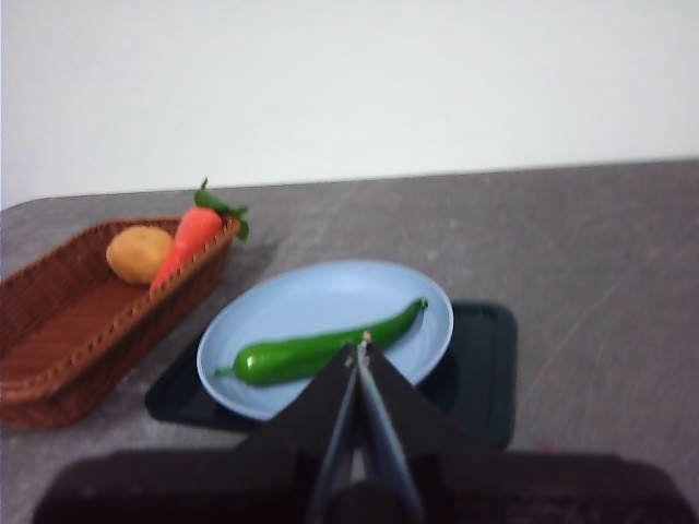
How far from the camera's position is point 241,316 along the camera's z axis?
43.2cm

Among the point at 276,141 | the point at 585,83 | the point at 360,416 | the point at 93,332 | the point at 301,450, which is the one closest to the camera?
the point at 301,450

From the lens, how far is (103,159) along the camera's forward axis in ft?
2.910

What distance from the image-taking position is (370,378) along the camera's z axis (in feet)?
0.351

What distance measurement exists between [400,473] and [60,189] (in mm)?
1046

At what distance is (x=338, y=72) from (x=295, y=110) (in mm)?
91

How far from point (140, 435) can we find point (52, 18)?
73.9 centimetres

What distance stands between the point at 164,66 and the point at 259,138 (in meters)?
0.181

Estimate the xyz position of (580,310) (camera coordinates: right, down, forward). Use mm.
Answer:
(182, 41, 406)

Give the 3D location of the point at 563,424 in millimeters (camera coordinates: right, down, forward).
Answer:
(127, 102, 308)

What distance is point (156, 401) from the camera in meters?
0.373

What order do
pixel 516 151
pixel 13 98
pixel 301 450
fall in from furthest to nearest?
pixel 13 98, pixel 516 151, pixel 301 450

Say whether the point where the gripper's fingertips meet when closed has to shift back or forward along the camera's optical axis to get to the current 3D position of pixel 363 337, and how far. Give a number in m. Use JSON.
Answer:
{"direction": "forward", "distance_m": 0.228}

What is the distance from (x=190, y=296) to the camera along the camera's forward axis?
478 mm

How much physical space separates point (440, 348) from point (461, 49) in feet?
1.602

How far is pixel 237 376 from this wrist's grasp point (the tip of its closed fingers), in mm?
247

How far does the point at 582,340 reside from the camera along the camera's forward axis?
1.227ft

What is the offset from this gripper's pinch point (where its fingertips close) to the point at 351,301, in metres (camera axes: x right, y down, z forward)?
(-0.006, 0.012, 0.314)

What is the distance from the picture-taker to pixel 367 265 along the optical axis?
467 millimetres

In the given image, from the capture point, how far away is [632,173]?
64.4 cm

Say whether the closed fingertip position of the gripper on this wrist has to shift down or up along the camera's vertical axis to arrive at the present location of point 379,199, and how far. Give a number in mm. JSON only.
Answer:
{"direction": "up", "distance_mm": 113}

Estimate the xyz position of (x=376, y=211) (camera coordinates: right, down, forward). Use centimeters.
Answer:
(2.4, -6.6, 66.0)

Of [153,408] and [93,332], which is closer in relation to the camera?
[153,408]

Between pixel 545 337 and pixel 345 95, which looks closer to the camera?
pixel 545 337

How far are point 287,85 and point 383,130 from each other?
0.161 meters

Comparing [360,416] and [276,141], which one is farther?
[276,141]

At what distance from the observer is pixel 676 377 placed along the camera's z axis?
329mm
